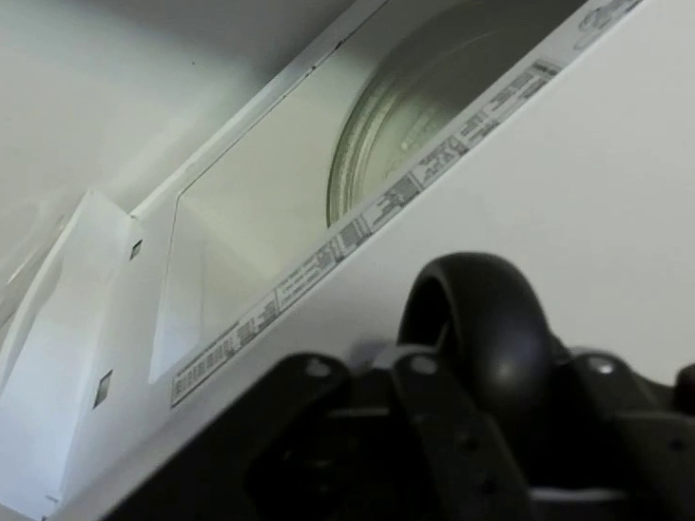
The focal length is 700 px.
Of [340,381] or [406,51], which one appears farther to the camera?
[406,51]

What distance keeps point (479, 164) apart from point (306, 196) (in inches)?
10.81

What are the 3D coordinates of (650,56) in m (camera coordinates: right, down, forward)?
(0.092, -0.062, 0.212)

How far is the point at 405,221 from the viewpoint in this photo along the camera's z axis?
22.1cm

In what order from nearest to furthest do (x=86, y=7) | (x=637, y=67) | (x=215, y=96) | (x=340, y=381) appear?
(x=340, y=381), (x=637, y=67), (x=86, y=7), (x=215, y=96)

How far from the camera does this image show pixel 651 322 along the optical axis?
254 mm

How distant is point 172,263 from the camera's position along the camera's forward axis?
0.371 meters

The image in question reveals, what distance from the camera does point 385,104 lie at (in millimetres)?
468

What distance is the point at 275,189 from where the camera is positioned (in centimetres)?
47.7

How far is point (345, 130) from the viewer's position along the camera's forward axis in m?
0.469

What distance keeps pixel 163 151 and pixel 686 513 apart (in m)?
0.463

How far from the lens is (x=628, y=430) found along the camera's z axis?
10.2cm

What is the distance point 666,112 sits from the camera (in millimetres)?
220

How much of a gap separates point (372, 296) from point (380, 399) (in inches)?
4.10

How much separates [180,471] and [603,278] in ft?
0.603

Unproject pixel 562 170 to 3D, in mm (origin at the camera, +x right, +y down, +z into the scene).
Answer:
(69, -29, 222)

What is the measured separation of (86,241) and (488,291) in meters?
0.334

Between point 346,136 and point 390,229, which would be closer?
point 390,229

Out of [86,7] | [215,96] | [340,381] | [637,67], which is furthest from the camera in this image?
[215,96]

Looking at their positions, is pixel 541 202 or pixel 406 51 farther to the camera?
pixel 406 51

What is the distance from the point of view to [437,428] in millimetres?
102

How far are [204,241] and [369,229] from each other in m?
0.239

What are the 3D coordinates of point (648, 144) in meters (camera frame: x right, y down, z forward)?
(0.097, -0.037, 0.223)
